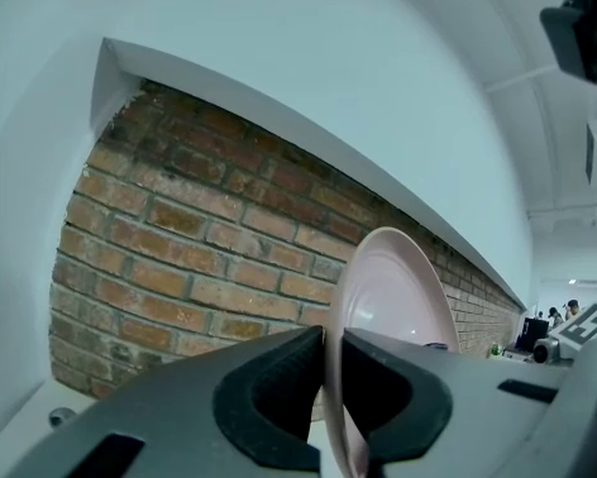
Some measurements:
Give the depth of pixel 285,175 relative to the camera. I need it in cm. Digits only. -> 43
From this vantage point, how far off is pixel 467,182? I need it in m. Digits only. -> 0.51
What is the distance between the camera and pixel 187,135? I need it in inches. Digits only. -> 14
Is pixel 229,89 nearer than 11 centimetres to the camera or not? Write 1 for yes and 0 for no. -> 0
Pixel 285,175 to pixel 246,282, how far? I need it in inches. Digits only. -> 10
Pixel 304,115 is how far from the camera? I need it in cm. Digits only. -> 29
